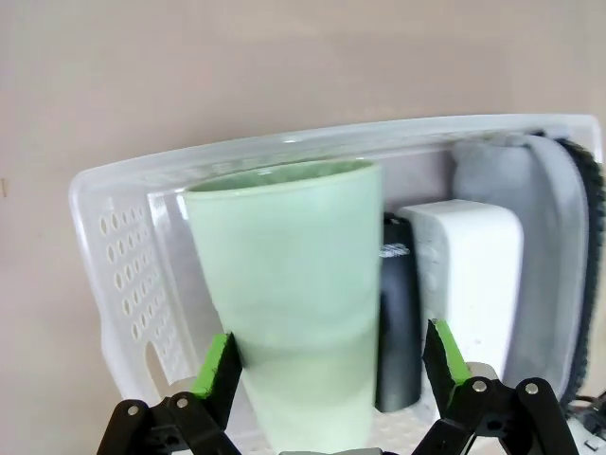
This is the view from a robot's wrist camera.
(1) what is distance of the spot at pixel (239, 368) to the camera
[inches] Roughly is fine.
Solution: 5 in
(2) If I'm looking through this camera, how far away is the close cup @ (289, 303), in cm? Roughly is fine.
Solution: 12 cm
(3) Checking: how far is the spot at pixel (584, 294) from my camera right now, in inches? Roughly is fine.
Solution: 5 in
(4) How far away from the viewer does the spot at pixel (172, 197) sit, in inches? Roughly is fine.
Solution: 7 in
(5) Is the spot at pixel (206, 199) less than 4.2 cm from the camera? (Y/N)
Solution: N
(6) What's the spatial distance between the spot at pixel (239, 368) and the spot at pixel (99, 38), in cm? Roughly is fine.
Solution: 20 cm
